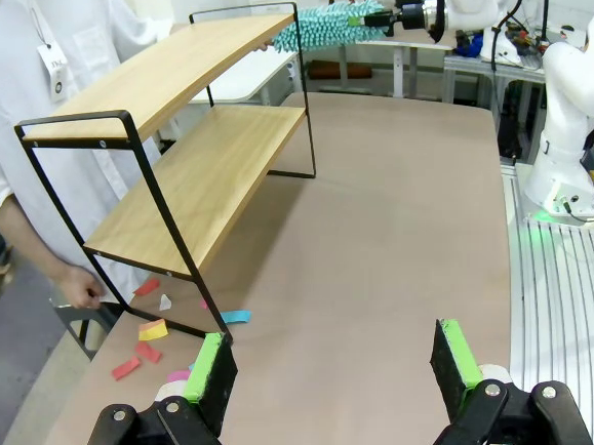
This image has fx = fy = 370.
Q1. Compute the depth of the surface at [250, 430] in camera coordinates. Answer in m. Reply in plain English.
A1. The surface at [250, 430] is at a depth of 0.415 meters.

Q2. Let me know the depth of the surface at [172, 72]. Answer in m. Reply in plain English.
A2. The distance from the camera to the surface at [172, 72] is 0.393 meters.

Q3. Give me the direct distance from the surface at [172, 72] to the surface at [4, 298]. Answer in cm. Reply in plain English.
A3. The surface at [4, 298] lies at a distance from the surface at [172, 72] of about 227.3 centimeters.

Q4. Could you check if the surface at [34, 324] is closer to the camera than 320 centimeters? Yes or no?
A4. Yes.

